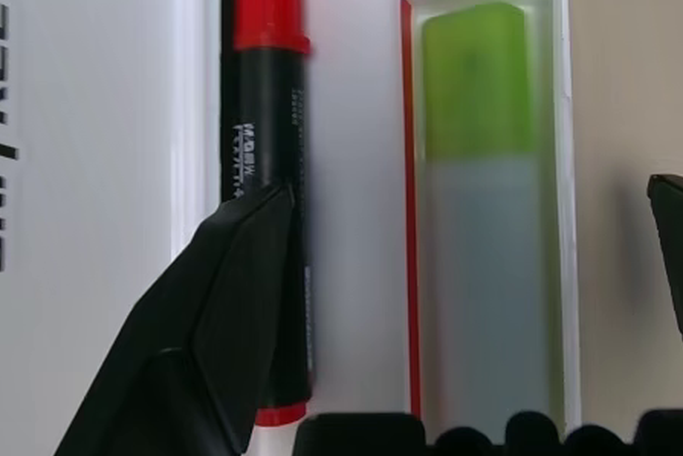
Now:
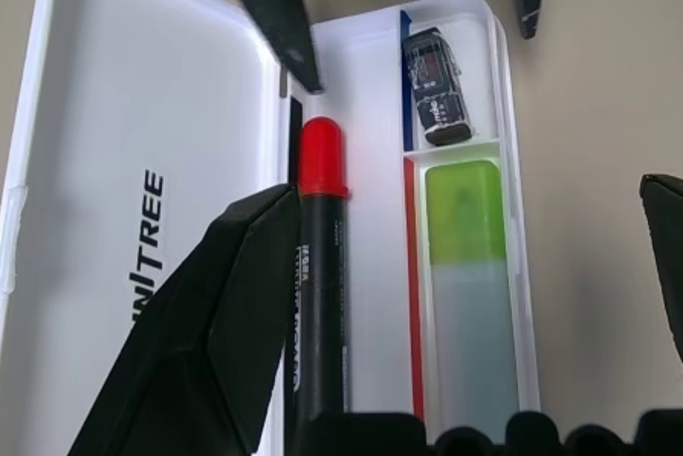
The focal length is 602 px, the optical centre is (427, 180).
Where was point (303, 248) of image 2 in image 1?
[246, 132]
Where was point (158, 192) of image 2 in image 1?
out of view
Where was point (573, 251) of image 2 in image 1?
[639, 148]
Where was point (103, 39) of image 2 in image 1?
out of view
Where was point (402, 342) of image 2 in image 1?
[390, 263]
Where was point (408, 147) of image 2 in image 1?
out of view
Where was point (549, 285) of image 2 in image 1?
[601, 193]
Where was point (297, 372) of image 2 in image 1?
hidden
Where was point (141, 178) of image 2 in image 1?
out of view
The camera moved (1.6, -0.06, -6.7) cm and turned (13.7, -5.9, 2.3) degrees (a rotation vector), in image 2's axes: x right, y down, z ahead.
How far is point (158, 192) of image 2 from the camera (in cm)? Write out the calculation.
In image 1: out of view, so can't triangulate
Estimated depth ≈ 19.3 cm
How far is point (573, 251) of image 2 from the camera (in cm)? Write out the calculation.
In image 1: (639, 148)
Lens distortion: small
Corrected for the turn = (639, 148) rotated by (-13.7, 5.9, -2.3) degrees = (717, 285)
Shift in x = 717 - 573 = 144 px
Pixels from centre = 717 - 427 = 290 px
Depth = (focal length * move right - pixels from centre * move ahead) / shift = (602 * 1.6 - 290 * (-6.7)) / 144 = (963.2 - (-1943)) / 144 = 2906.2 / 144 = 20.2 cm
